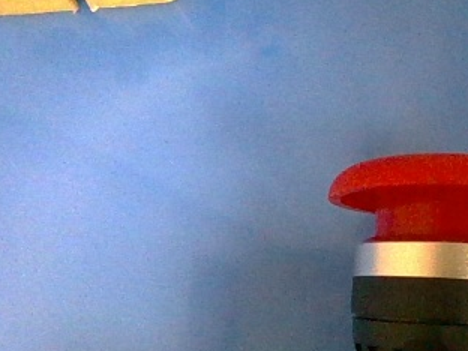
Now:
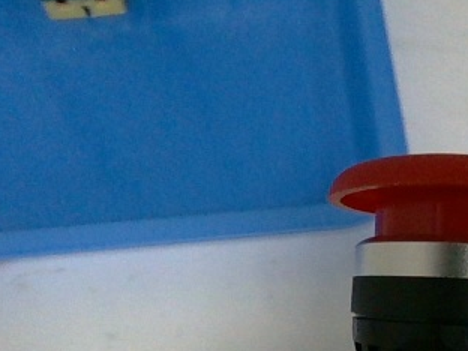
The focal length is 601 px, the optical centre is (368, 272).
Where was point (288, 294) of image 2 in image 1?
out of view
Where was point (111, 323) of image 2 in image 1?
out of view
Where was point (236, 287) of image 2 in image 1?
out of view
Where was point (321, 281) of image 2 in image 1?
out of view
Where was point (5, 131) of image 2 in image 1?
out of view
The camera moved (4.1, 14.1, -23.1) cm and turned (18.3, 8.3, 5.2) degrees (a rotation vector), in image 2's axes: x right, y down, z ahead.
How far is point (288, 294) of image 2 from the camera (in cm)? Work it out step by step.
In image 1: out of view, so can't triangulate
Estimated depth: about 29.3 cm
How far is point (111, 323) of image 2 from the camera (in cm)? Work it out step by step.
In image 1: out of view, so can't triangulate
Estimated depth: about 28.5 cm
